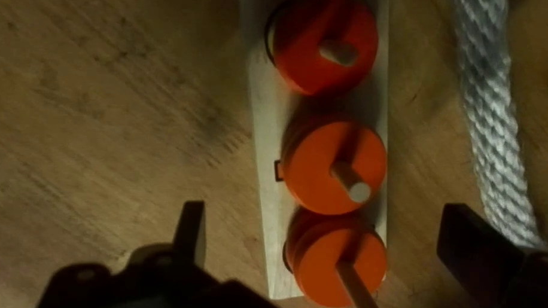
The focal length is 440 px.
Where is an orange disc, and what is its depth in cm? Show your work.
Location: (331, 18)
Edges: (272, 49), (377, 41)
Apparent span = √((377 - 272)² + (49 - 41)²) = 105 px
Real span ≈ 3.6 cm
Distance from the camera = focal length × real span / apparent span = 440 × 3.6 / 105 = 15.1 cm
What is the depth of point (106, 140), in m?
0.173
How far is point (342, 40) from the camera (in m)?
0.146
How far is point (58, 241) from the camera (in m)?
0.185
